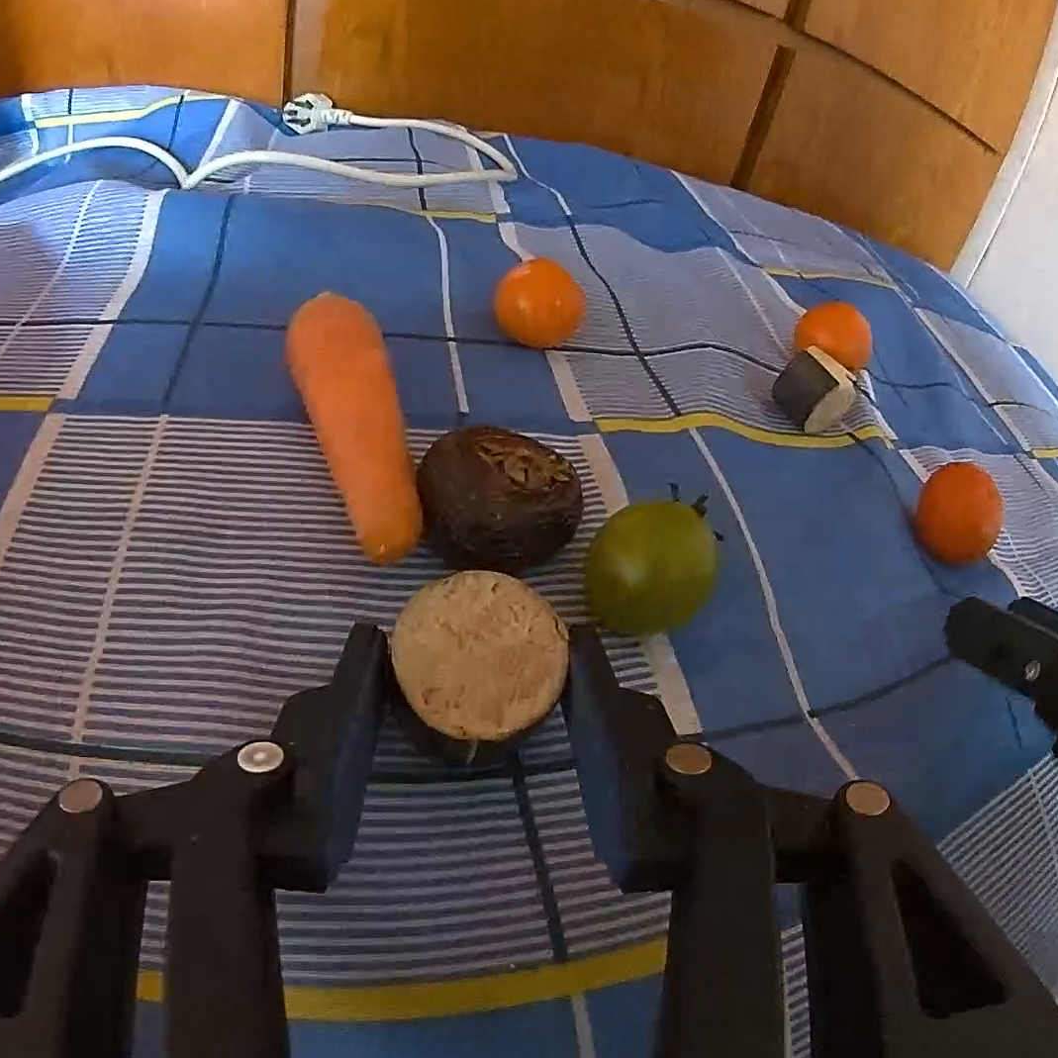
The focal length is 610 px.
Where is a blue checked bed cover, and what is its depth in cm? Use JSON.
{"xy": [179, 506], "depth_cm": 14.5}
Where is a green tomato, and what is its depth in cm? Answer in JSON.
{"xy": [651, 567], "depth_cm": 12.9}
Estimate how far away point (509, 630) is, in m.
0.104
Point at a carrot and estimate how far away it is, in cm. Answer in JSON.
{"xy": [352, 417], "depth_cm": 15.3}
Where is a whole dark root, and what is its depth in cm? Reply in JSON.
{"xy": [501, 498], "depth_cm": 14.2}
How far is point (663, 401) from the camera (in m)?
0.215
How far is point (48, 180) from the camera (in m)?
0.265
